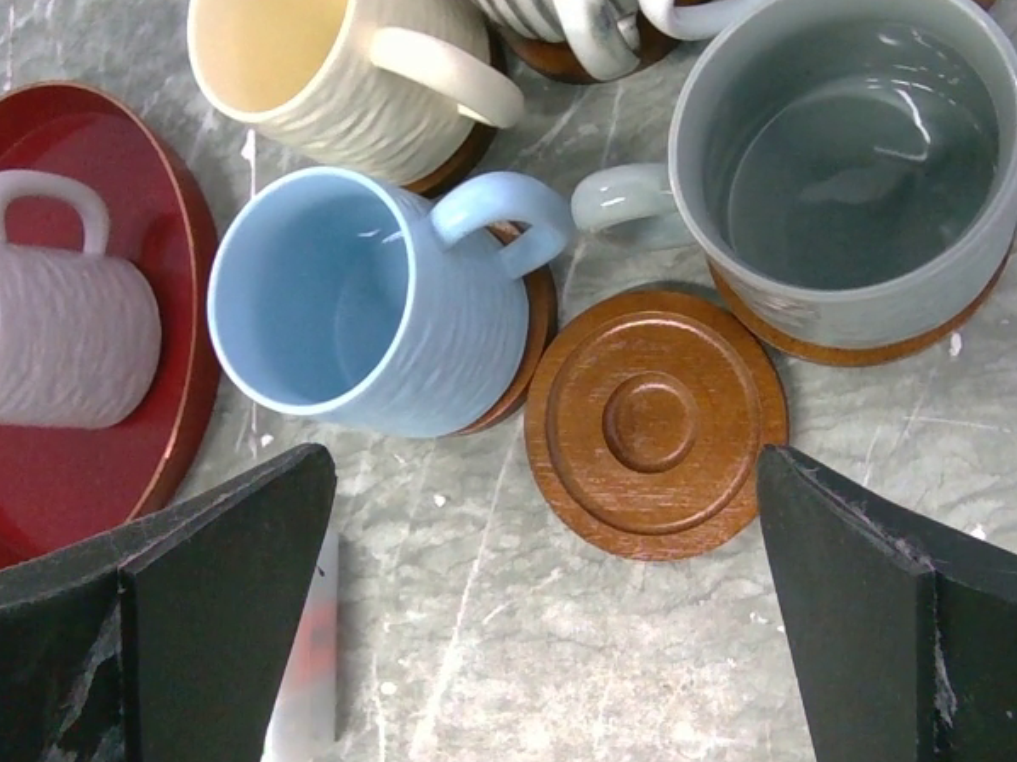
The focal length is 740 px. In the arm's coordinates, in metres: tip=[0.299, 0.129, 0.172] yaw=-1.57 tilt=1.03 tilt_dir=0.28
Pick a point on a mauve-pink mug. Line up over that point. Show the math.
Mauve-pink mug: at (45, 310)
Going straight down, the gripper lands at: (722, 448)
Error right in the image ≈ -0.323 m
Error up in the image ≈ 0.067 m
Image right, in the arm's axes = (cos(yaw), sin(yaw)) = (cos(-1.57), sin(-1.57)) = (0.001, -1.000)
Image up, in the arm's axes = (-sin(yaw), cos(yaw)) = (1.000, 0.001)
Move = error right × image right + error up × image up = -0.323 × (0.001, -1.000) + 0.067 × (1.000, 0.001) = (0.067, 0.323) m
Goal = tip + move = (0.299, 0.129) + (0.067, 0.323) = (0.366, 0.452) m
Length of the move = √(0.067² + 0.323²) = 0.330 m
Lined up already (within 0.02 m)? 0.330 ≥ 0.02, so no
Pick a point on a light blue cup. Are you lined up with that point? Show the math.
Light blue cup: at (364, 291)
Going straight down, the gripper lands at: (722, 448)
Error right in the image ≈ -0.164 m
Error up in the image ≈ 0.072 m
Image right, in the arm's axes = (cos(yaw), sin(yaw)) = (cos(-1.57), sin(-1.57)) = (0.001, -1.000)
Image up, in the arm's axes = (-sin(yaw), cos(yaw)) = (1.000, 0.001)
Move = error right × image right + error up × image up = -0.164 × (0.001, -1.000) + 0.072 × (1.000, 0.001) = (0.072, 0.164) m
Goal = tip + move = (0.299, 0.129) + (0.072, 0.164) = (0.371, 0.293) m
Length of the move = √(0.072² + 0.164²) = 0.179 m
Lined up (within 0.02 m)? 0.179 ≥ 0.02, so no
